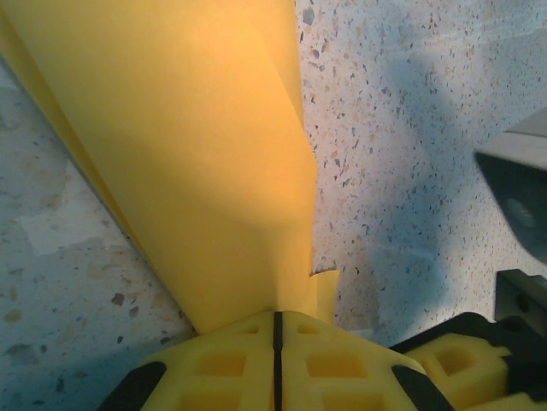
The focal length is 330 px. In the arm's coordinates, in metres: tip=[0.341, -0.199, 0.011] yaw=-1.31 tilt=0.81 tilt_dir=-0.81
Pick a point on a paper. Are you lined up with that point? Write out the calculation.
Paper: at (197, 154)
Spot straight below the gripper: (269, 322)
Gap right in the image: about -0.026 m
Gap up in the image: about 0.047 m
Image right, in the arm's axes = (cos(yaw), sin(yaw)) = (cos(-1.31), sin(-1.31)) = (0.258, -0.966)
Image up, in the arm's axes = (-sin(yaw), cos(yaw)) = (0.966, 0.258)
Move = gap right * image right + gap up * image up = -0.026 * (0.258, -0.966) + 0.047 * (0.966, 0.258) = (0.039, 0.037) m
Goal = tip + move = (0.341, -0.199) + (0.039, 0.037) = (0.380, -0.162) m
Distance to move = sqrt(0.039^2 + 0.037^2) = 0.054 m
Lined up (within 0.02 m)? 0.054 >= 0.02, so no
